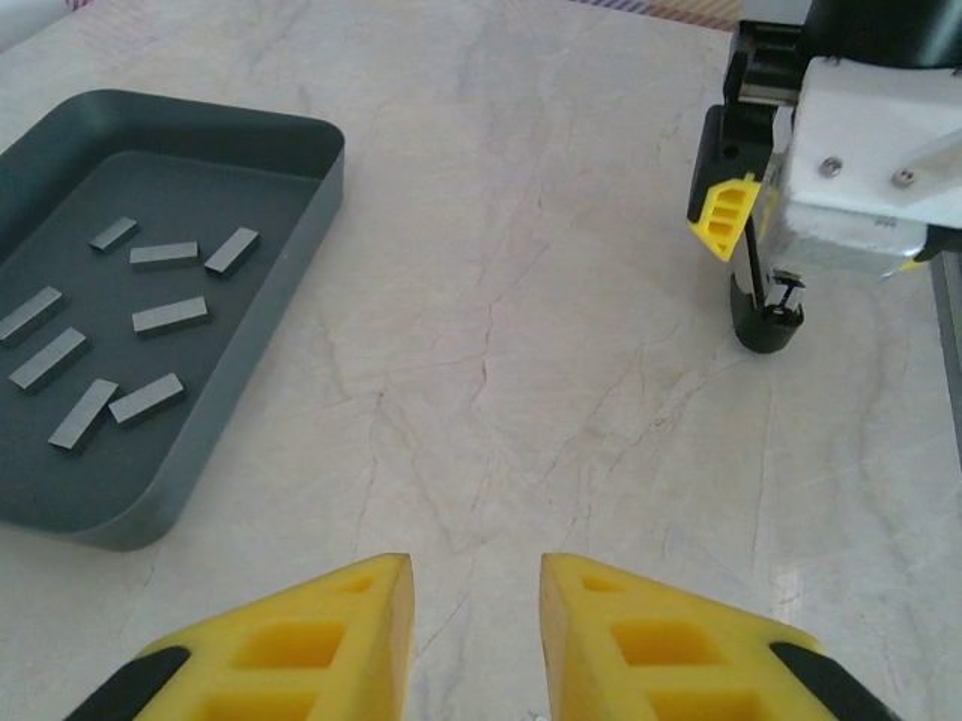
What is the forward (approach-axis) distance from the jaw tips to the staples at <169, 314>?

0.220 m.

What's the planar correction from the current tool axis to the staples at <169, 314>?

Left: 0.159 m and down: 0.040 m.

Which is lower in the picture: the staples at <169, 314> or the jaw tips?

The jaw tips.

